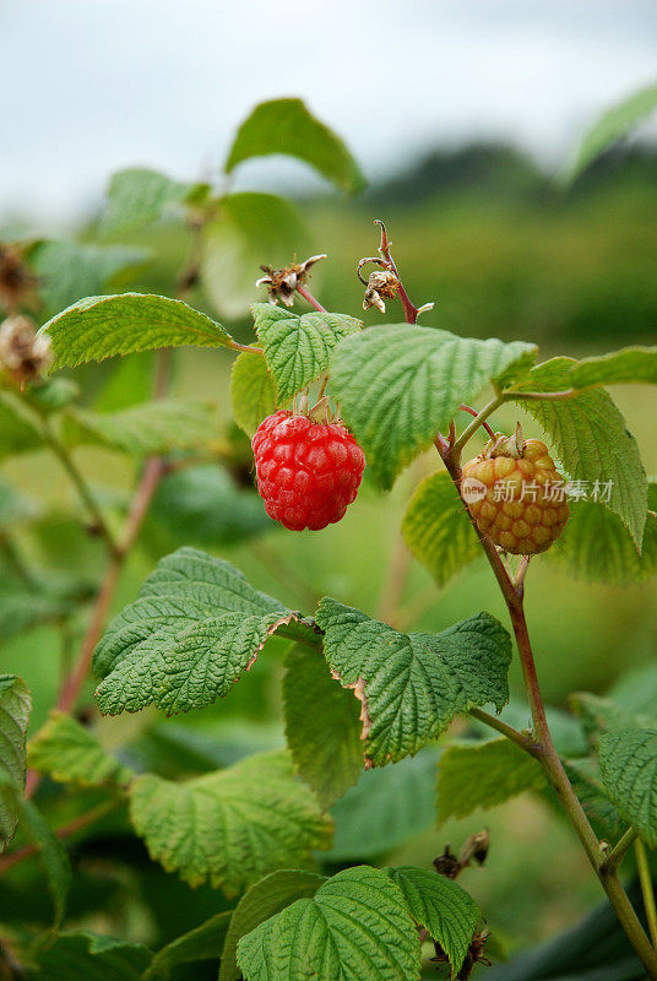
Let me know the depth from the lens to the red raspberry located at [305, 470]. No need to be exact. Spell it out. twenty-five centimetres
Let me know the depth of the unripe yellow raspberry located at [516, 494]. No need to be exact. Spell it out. twenty-four centimetres
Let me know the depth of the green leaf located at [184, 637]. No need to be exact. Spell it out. twenty-four centimetres
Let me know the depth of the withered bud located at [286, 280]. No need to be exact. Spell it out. twenty-five centimetres
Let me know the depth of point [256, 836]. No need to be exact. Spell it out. thirty centimetres
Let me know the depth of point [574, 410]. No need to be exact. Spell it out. twenty-four centimetres
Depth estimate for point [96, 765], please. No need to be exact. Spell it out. thirty-one centimetres
